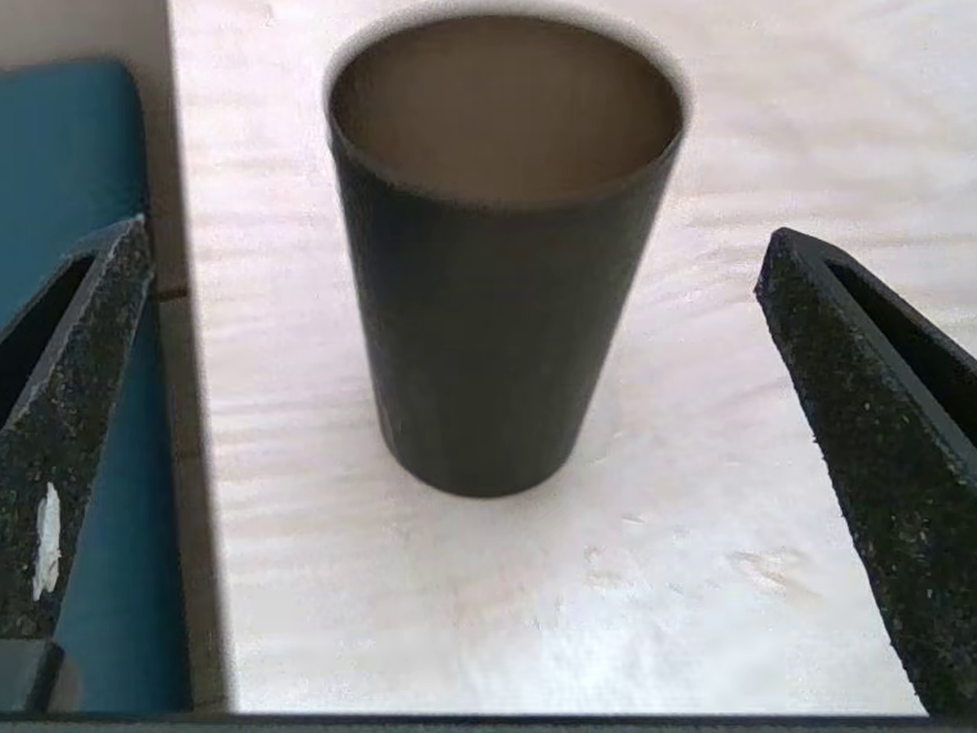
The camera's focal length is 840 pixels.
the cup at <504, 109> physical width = 2.6 in
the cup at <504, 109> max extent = 4.7 in
